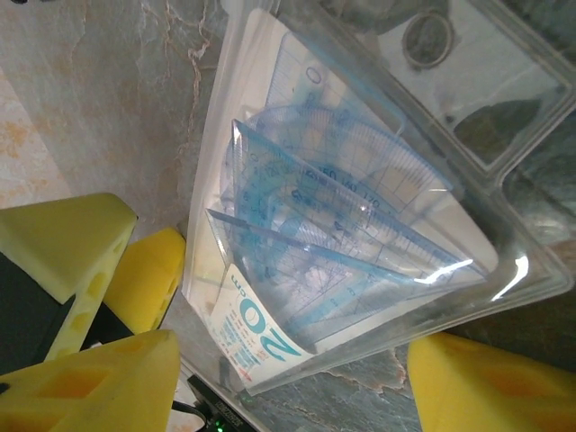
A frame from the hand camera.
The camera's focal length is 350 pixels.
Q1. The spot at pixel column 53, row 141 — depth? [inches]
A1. 15.1in

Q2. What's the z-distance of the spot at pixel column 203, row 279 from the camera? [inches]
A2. 7.4in

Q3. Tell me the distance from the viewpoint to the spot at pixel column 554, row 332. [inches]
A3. 2.6in

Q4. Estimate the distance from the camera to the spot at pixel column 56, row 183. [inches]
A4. 19.8in

